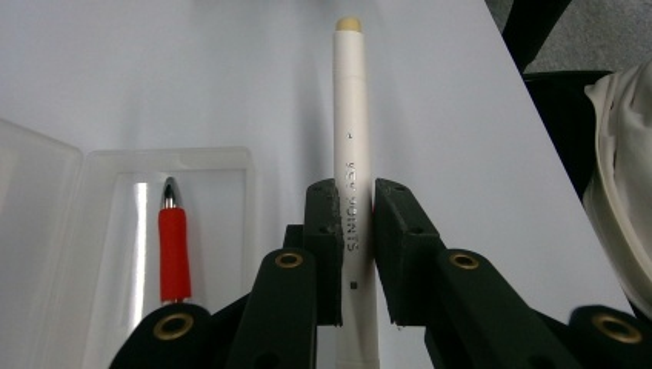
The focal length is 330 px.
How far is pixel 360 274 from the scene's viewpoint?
0.293 feet

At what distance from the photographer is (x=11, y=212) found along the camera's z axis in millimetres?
155

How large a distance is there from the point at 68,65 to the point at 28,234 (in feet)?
0.314

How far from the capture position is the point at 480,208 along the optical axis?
16.2 centimetres

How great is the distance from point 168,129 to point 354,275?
13.3 centimetres

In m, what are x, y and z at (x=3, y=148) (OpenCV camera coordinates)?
(-0.162, -0.018, 0.167)

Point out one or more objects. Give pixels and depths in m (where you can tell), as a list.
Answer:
- white pen [351, 139]: 0.097 m
- red pen [172, 246]: 0.141 m
- clear plastic case [108, 231]

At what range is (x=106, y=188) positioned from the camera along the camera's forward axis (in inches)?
6.30

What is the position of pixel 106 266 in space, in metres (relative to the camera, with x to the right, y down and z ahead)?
(-0.098, 0.036, 0.147)

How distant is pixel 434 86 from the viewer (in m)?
0.185

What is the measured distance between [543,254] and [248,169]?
0.146 meters

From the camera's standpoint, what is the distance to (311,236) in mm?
73

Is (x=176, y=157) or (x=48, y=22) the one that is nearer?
(x=176, y=157)

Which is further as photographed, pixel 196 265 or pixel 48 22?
pixel 48 22

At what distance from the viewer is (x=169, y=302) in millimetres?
135

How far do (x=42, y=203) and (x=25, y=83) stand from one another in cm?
7.4

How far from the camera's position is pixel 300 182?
16.4cm

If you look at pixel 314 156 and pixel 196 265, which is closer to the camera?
pixel 196 265
